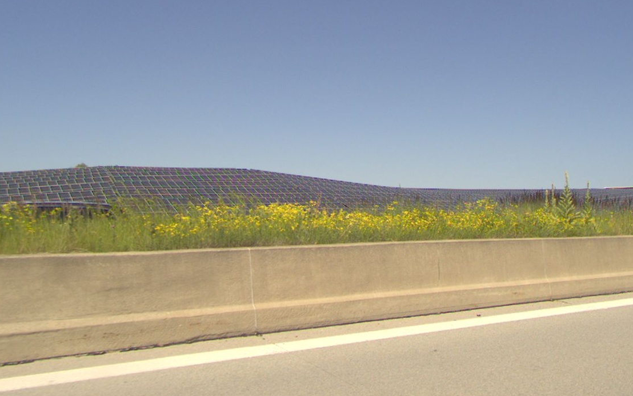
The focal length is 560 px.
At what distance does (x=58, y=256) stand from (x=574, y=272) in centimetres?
771

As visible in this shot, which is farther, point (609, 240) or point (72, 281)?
point (609, 240)

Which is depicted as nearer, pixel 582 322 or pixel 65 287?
pixel 65 287

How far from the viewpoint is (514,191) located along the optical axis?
41.7 feet

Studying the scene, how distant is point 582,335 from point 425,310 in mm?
1865

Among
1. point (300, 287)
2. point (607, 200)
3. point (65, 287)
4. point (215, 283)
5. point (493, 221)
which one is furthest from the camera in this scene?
point (607, 200)

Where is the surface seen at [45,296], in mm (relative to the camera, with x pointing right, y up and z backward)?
(-2506, -869, -5146)

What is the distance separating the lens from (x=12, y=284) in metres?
4.99

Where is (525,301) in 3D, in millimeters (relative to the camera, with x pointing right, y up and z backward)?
(3030, -1442, -8233)

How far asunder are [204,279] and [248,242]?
778 mm

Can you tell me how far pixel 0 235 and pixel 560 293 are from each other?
7.86 metres

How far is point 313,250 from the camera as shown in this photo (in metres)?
6.70

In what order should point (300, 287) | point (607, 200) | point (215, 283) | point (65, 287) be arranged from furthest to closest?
point (607, 200) > point (300, 287) > point (215, 283) > point (65, 287)

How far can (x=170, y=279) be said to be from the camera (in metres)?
5.78

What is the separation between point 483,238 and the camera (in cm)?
822

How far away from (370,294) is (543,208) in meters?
6.42

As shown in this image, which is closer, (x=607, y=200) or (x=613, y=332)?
(x=613, y=332)

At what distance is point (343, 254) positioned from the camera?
690 centimetres

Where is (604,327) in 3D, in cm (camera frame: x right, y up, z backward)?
(342, -148, -678)

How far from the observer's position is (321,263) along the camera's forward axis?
22.1 ft

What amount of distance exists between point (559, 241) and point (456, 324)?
11.0ft

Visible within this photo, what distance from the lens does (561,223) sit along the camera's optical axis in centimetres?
938

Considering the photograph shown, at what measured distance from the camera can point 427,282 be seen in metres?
7.53
